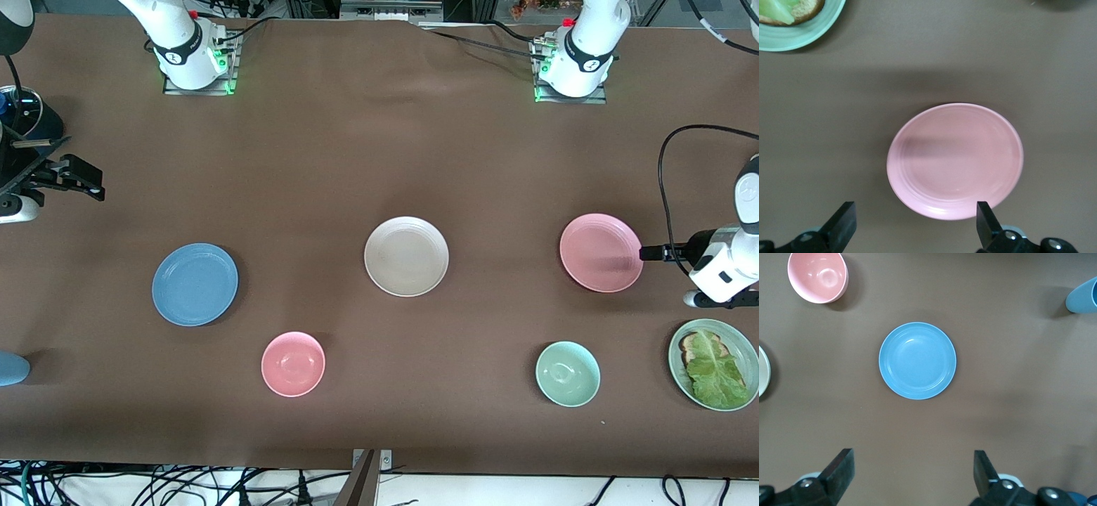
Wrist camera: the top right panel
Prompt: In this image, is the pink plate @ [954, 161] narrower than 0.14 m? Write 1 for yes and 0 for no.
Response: 0

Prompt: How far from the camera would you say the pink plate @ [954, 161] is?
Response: ~12.7 in

